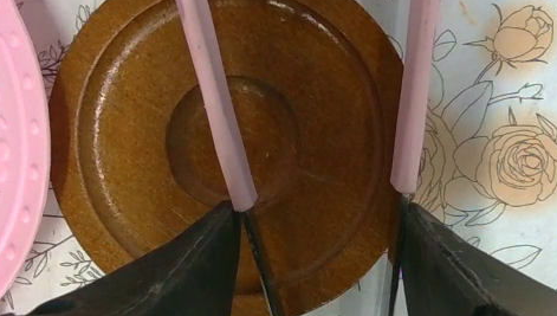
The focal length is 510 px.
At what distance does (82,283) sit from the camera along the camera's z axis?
171mm

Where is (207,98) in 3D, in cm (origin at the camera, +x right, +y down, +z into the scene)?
(-1.9, -1.7, 14.5)

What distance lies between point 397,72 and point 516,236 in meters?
0.07

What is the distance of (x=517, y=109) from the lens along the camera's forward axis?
15.2 centimetres

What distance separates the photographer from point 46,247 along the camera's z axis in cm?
17.1

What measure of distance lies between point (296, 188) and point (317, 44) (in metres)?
0.04

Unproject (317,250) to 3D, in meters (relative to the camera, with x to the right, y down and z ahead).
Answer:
(0.012, 0.028, 0.154)

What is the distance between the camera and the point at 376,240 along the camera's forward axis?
0.15m

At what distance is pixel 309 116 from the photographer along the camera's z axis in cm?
15.0

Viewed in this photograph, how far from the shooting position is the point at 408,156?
0.14 meters

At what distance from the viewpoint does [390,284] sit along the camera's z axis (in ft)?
0.53

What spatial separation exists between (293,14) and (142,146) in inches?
2.32

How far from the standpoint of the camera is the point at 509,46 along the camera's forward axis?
150 millimetres

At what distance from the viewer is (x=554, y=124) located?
15.2 centimetres

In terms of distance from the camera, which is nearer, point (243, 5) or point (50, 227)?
point (243, 5)

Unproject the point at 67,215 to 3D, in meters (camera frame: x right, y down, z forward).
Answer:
(-0.063, 0.017, 0.159)

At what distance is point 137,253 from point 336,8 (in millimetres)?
94

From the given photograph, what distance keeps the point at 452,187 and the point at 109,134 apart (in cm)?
10.5

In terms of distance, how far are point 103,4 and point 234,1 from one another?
38 millimetres
